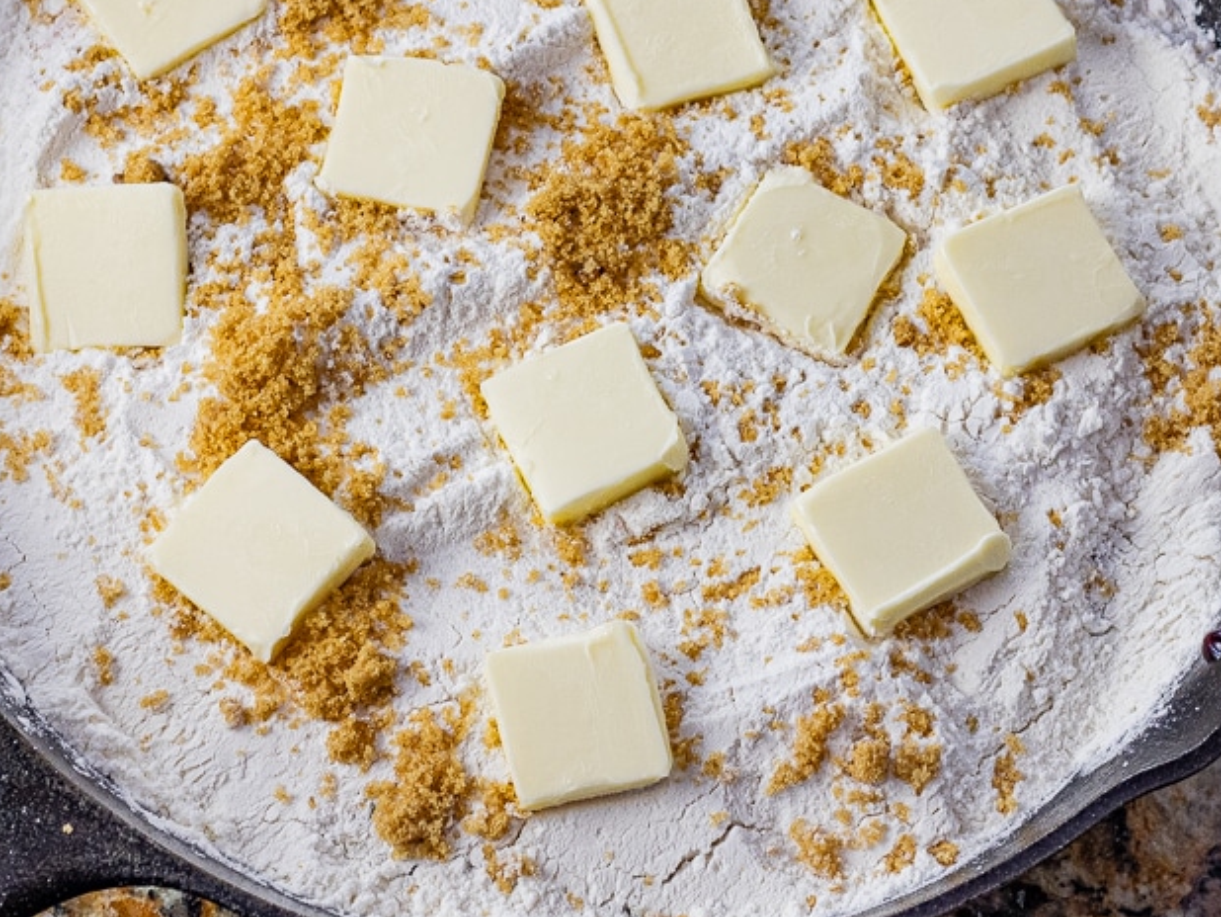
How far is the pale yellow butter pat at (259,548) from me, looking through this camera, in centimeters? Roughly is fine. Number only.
46
